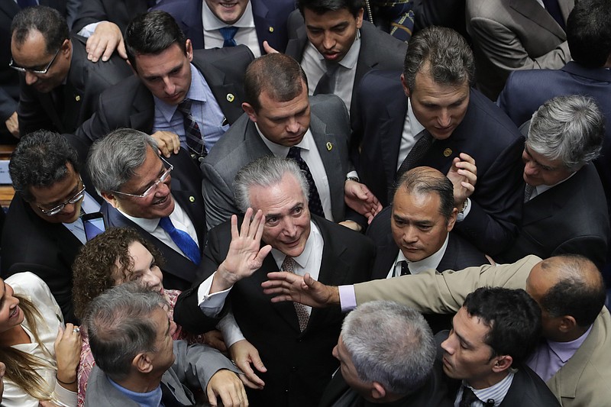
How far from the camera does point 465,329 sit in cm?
282

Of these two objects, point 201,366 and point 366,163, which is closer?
point 201,366

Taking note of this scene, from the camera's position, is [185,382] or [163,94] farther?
[163,94]

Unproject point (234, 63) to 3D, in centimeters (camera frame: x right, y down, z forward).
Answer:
(-45, -87, 445)

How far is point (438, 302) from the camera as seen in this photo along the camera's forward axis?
324cm

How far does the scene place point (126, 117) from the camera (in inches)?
166

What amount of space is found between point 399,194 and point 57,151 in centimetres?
178

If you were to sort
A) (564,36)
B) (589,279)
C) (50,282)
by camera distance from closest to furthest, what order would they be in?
(589,279) < (50,282) < (564,36)

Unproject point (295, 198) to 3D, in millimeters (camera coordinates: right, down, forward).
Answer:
(-48, -25, 3311)

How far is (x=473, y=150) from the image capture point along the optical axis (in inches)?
141

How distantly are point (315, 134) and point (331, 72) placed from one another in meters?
0.63

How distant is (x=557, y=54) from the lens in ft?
14.3

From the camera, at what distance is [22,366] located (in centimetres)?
318

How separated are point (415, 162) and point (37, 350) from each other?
2.11m

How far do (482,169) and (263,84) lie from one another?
1.19 m

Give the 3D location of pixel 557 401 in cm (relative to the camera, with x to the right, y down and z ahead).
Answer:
(100, 79, 284)

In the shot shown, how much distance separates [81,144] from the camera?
4316mm

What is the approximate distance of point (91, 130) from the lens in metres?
4.37

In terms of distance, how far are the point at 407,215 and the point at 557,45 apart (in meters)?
1.97

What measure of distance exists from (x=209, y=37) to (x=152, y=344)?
261cm

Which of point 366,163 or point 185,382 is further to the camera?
point 366,163

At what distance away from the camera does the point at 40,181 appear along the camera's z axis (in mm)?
3611

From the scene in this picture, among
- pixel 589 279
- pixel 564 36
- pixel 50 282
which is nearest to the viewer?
pixel 589 279
